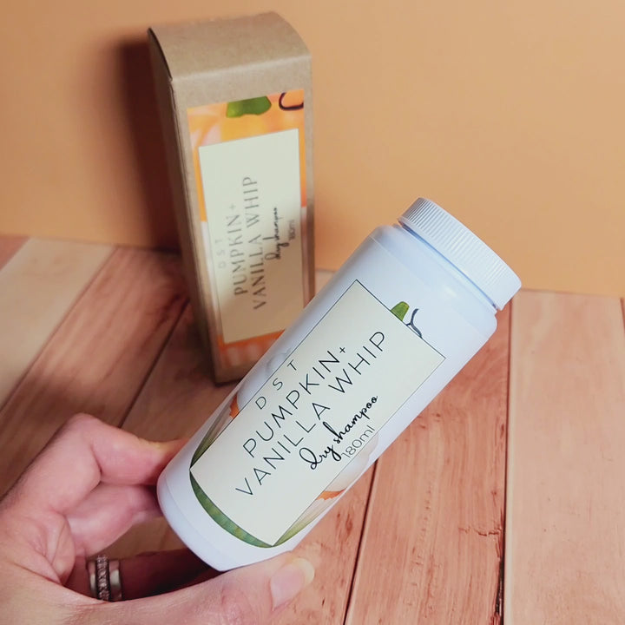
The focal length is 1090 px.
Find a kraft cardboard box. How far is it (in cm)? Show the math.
Position in the image: (240, 177)
Endpoints: (229, 21), (245, 372)
Span in the image = sqrt((245 - 229)**2 + (372 - 21)**2) = 351 px
Actual span ~ 14.0 cm
Depth = focal length * actual span / span in the image = 1090 * 14.0 / 351 = 43.5 cm
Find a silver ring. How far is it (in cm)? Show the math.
Position in the image: (104, 578)
Endpoints: (97, 556), (112, 601)
Span in the image = sqrt((112 - 97)**2 + (601 - 556)**2) = 47 px
Actual span ~ 1.7 cm
Depth = focal length * actual span / span in the image = 1090 * 1.7 / 47 = 39.4 cm
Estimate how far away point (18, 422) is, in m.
0.468
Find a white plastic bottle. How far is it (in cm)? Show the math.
Position in the image: (335, 389)
Endpoints: (189, 545), (476, 238)
Span in the image = sqrt((476 - 189)**2 + (545 - 238)**2) = 420 px
Actual span ~ 13.9 cm
Depth = focal length * actual span / span in the image = 1090 * 13.9 / 420 = 36.1 cm
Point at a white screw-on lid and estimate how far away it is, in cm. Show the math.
Position in the image: (463, 250)
Endpoints: (411, 206), (513, 294)
Span in the image = sqrt((513 - 411)**2 + (294 - 206)**2) = 135 px
Actual span ~ 4.3 cm
Depth = focal length * actual span / span in the image = 1090 * 4.3 / 135 = 34.7 cm
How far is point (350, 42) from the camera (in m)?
0.470
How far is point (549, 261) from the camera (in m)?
0.521
